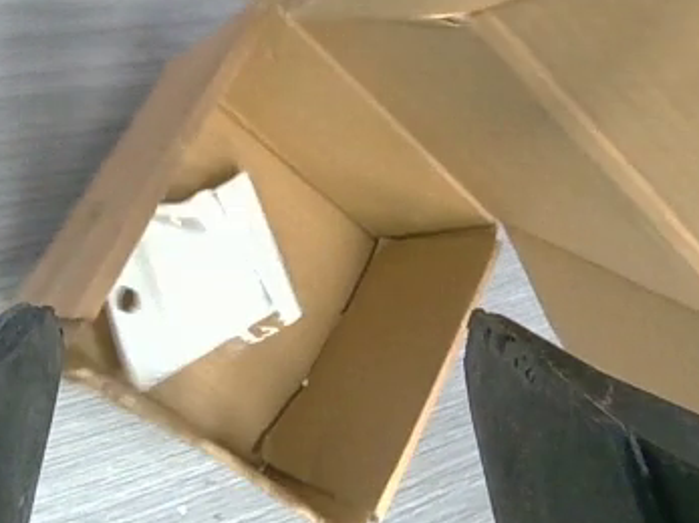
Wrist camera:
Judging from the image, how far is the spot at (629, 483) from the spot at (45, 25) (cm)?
21.4

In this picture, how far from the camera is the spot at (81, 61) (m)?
0.242

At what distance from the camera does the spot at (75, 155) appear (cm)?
24.4

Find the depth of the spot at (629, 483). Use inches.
3.5

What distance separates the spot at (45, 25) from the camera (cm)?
23.4

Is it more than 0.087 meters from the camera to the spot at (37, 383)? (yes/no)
Yes

